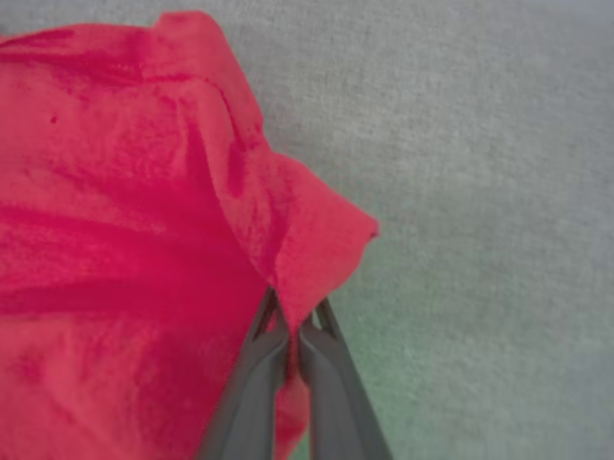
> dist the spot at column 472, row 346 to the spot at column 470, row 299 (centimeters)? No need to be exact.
2 cm
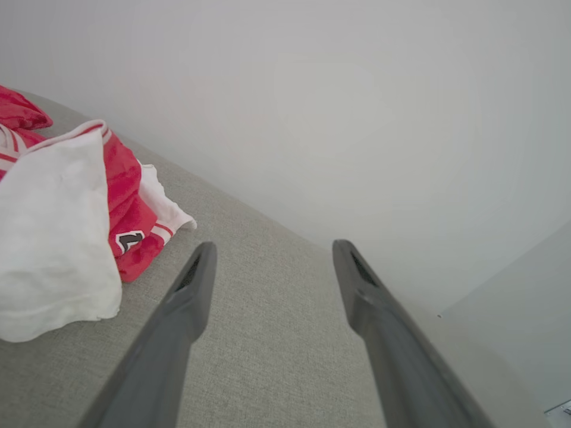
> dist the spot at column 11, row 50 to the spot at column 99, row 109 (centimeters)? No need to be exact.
16 cm
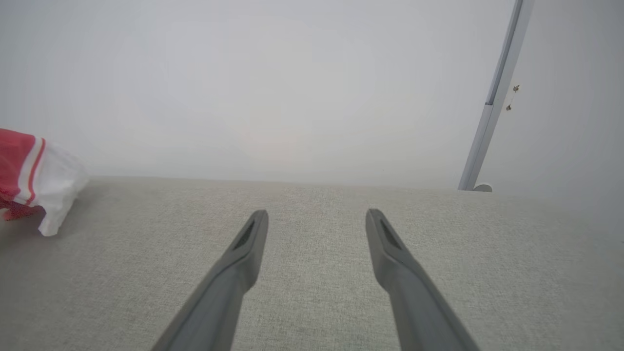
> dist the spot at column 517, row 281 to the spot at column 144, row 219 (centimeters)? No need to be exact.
43 cm
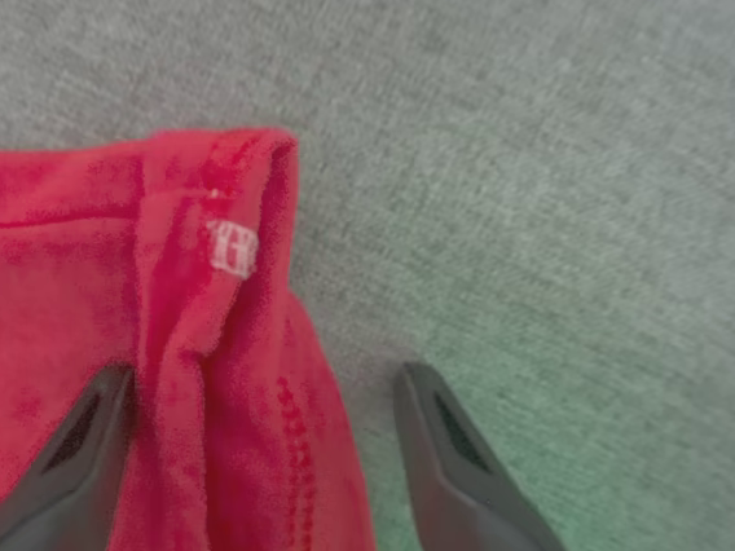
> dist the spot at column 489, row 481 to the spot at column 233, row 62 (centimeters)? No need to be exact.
9 cm
